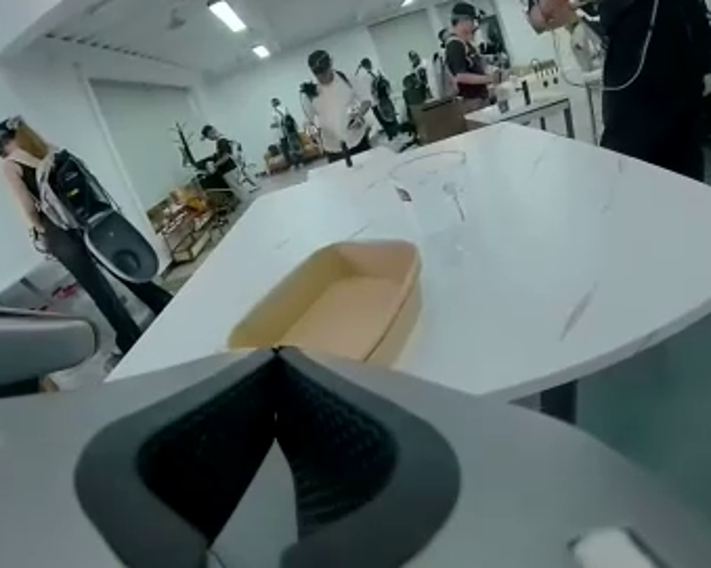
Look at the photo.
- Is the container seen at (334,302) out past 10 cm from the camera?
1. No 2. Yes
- 2
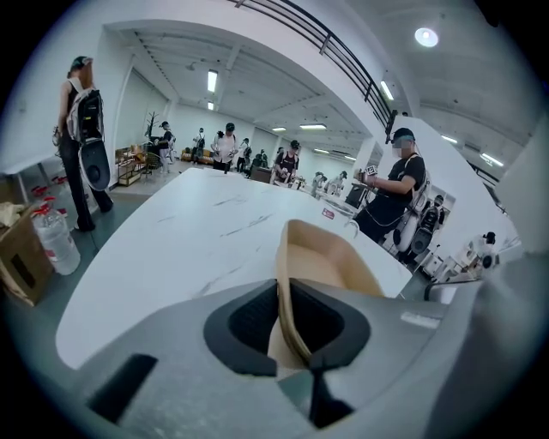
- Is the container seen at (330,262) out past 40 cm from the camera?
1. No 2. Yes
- 1
